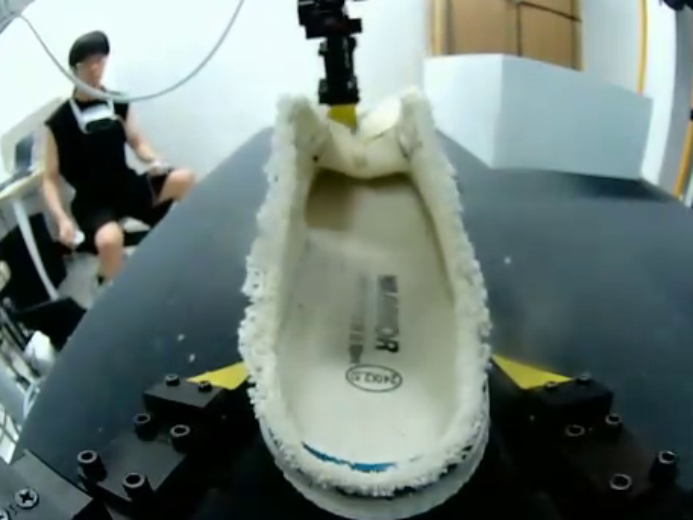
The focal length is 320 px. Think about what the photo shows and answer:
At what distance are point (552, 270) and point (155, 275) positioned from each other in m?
0.271

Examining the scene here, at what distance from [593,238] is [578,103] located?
0.719 ft

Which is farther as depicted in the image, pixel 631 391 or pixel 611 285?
pixel 611 285

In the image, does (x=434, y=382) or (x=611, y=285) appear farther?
(x=611, y=285)

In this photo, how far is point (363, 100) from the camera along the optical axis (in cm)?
137.4

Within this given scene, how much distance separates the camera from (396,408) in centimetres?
8.6

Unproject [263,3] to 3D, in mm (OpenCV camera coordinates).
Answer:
(-438, -1203, 1134)

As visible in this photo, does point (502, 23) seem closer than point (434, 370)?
No

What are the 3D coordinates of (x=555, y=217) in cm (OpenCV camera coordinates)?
(18.5, -3.7, 24.1)

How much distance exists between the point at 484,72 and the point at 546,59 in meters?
1.313

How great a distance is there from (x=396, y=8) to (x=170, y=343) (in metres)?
1.570

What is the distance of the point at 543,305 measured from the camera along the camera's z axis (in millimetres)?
154

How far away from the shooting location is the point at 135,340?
0.485 ft

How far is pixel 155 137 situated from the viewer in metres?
1.498

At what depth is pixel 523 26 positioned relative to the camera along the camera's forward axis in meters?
1.026

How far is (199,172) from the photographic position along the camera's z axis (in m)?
1.621

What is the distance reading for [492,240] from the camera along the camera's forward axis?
0.706 feet
